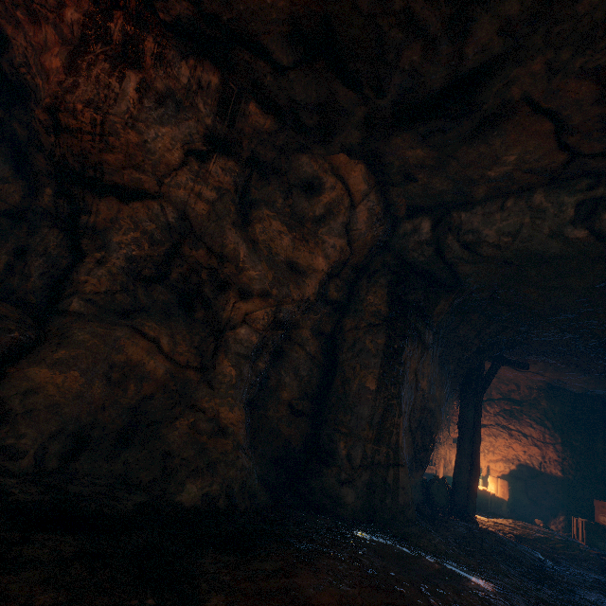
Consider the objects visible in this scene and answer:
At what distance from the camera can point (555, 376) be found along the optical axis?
31.6ft

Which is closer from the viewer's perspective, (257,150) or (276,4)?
(276,4)

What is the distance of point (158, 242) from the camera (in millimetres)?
4461

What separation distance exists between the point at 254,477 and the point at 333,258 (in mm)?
3594

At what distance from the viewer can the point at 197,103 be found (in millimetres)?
3879

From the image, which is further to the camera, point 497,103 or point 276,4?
point 497,103

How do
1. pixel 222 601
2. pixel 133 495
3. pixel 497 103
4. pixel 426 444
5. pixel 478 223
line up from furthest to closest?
1. pixel 426 444
2. pixel 478 223
3. pixel 497 103
4. pixel 133 495
5. pixel 222 601

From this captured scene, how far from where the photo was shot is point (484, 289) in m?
6.21

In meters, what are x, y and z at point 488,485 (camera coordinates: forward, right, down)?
(11.29, 6.90, 6.79)

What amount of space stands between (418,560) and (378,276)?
166 inches

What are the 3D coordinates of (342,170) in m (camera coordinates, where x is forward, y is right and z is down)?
(4.73, 0.61, -2.06)

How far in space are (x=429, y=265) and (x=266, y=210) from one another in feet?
10.8

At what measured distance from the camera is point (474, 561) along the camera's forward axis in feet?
13.2

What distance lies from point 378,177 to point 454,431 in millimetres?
11439

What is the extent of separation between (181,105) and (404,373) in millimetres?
5437

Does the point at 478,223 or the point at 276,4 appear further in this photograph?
the point at 478,223

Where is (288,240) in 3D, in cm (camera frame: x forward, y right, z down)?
(512, -25, -105)

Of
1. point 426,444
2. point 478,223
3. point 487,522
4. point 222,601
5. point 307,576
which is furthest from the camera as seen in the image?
point 487,522

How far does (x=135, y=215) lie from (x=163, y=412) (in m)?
2.64

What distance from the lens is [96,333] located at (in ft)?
11.6

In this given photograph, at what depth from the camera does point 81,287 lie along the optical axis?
387cm

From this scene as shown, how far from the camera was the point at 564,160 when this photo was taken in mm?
4141

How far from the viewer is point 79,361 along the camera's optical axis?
10.6ft
